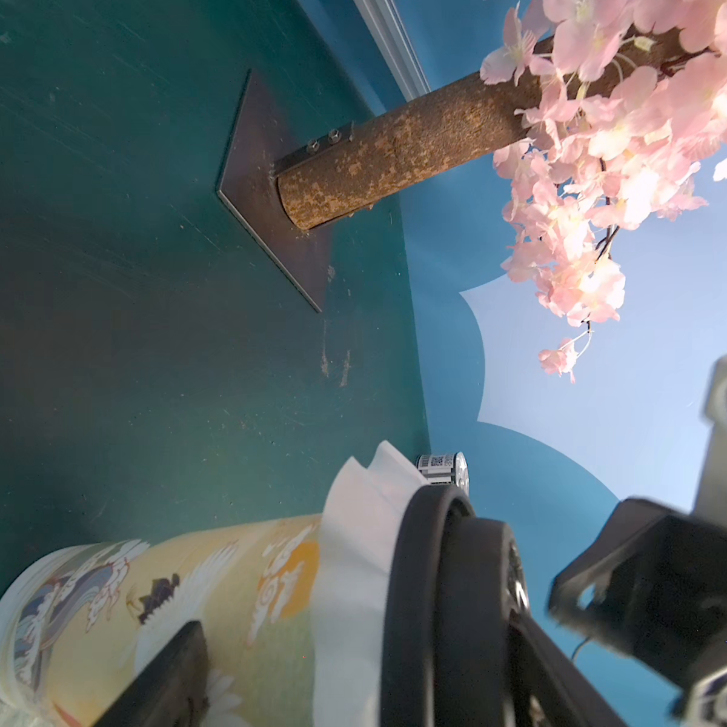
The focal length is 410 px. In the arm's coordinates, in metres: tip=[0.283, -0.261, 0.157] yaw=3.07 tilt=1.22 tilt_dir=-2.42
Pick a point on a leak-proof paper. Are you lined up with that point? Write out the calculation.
Leak-proof paper: at (352, 567)
Where the gripper would land, going straight down: (83, 573)
Error right in the picture ≈ -0.017 m, after correcting for the viewing angle (in raw pixels, the point is right of the landing spot)
Error up in the picture ≈ 0.011 m
Picture right, in the arm's axes = (cos(yaw), sin(yaw)) = (cos(3.07), sin(3.07)) = (-0.997, 0.072)
Picture up, in the arm's axes = (-sin(yaw), cos(yaw)) = (-0.072, -0.997)
Move = error right × picture right + error up × picture up = -0.017 × (-0.997, 0.072) + 0.011 × (-0.072, -0.997) = (0.016, -0.012) m
Target = tip + move = (0.283, -0.261) + (0.016, -0.012) = (0.299, -0.273) m
Distance to move = √(0.016² + (-0.012)²) = 0.02000 m
Lined up (within 0.02 m)? 0.02000 ≥ 0.02, so no
